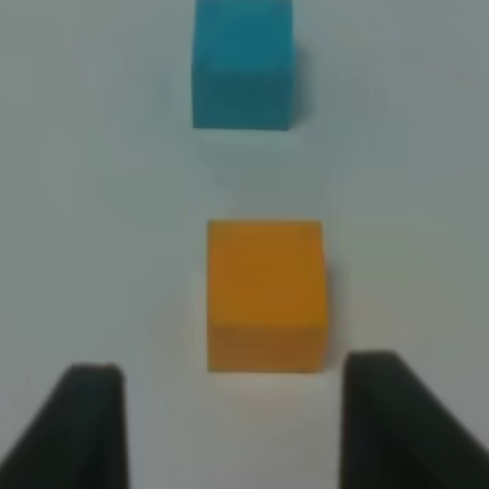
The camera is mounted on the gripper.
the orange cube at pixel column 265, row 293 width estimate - 4.0 cm
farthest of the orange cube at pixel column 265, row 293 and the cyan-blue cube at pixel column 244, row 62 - the cyan-blue cube
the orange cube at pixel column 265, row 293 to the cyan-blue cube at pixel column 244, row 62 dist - 9.9 cm
